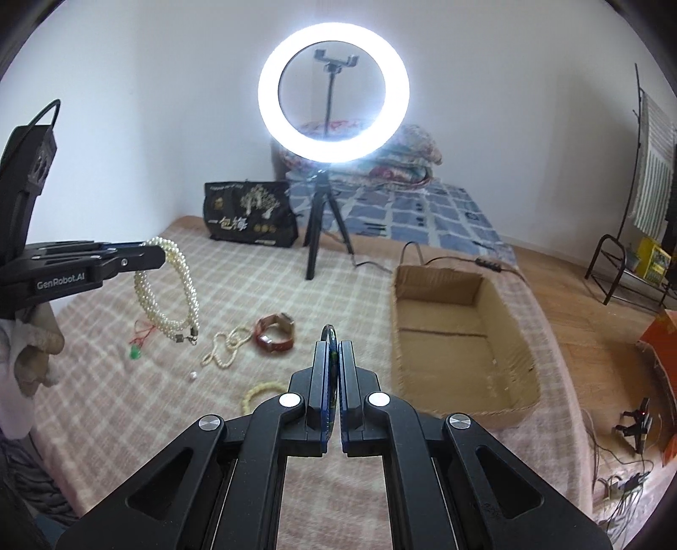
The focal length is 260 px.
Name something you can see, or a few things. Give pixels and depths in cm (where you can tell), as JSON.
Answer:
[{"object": "checked blanket", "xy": [127, 381], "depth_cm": 25.4}, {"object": "cardboard box", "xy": [459, 339], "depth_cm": 34.7}, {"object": "multi-strand pearl necklace", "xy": [167, 292]}]

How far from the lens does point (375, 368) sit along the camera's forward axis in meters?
0.310

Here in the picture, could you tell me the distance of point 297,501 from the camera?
174 mm

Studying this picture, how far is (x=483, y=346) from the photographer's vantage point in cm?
33.2

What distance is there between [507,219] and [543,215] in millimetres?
296

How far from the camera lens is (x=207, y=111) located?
647mm

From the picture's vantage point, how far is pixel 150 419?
220mm

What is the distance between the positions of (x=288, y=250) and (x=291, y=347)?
278mm

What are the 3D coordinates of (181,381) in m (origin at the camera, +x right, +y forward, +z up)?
(-0.192, 0.273, -0.127)

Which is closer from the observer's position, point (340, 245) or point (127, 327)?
point (127, 327)

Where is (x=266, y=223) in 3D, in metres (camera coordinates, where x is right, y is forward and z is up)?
(-0.147, 0.556, 0.129)

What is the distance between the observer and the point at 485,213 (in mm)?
1464

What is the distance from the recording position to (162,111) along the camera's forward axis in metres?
0.484

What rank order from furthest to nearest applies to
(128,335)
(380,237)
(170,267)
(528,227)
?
(528,227) → (380,237) → (170,267) → (128,335)

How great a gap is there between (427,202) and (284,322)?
2.927 ft

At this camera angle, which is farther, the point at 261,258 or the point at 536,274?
the point at 536,274

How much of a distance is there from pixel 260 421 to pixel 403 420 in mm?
42

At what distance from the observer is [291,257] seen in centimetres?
54.4
